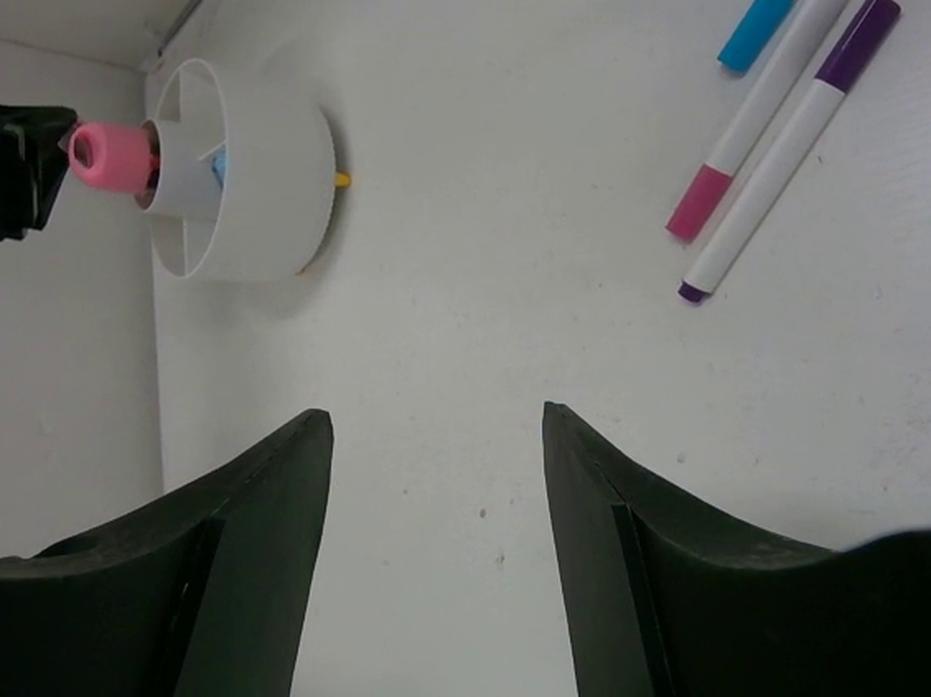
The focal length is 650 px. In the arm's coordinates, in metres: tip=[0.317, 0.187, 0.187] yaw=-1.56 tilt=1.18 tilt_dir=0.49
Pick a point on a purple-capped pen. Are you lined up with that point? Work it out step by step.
Purple-capped pen: pixel (875, 18)
Going straight down, the gripper lands at: (753, 405)
Offset right in the image ≈ 0.055 m
Offset up in the image ≈ 0.130 m
Image right, in the arm's axes = (cos(yaw), sin(yaw)) = (cos(-1.56), sin(-1.56)) = (0.011, -1.000)
Image up, in the arm's axes = (-sin(yaw), cos(yaw)) = (1.000, 0.011)
Move = offset right × image right + offset up × image up = 0.055 × (0.011, -1.000) + 0.130 × (1.000, 0.011) = (0.131, -0.054) m
New position = tip + move = (0.317, 0.187) + (0.131, -0.054) = (0.448, 0.133) m
Length of the move = √(0.131² + (-0.054)²) = 0.142 m
Lined up (within 0.02 m)? 0.142 ≥ 0.02, so no
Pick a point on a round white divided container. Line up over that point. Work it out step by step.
Round white divided container: pixel (252, 228)
Going straight down, the gripper lands at: (753, 405)
Offset right in the image ≈ -0.295 m
Offset up in the image ≈ 0.119 m
Image right, in the arm's axes = (cos(yaw), sin(yaw)) = (cos(-1.56), sin(-1.56)) = (0.011, -1.000)
Image up, in the arm's axes = (-sin(yaw), cos(yaw)) = (1.000, 0.011)
Move = offset right × image right + offset up × image up = -0.295 × (0.011, -1.000) + 0.119 × (1.000, 0.011) = (0.116, 0.296) m
New position = tip + move = (0.317, 0.187) + (0.116, 0.296) = (0.433, 0.483) m
Length of the move = √(0.116² + 0.296²) = 0.318 m
Lined up before the move (within 0.02 m)? 0.318 ≥ 0.02, so no
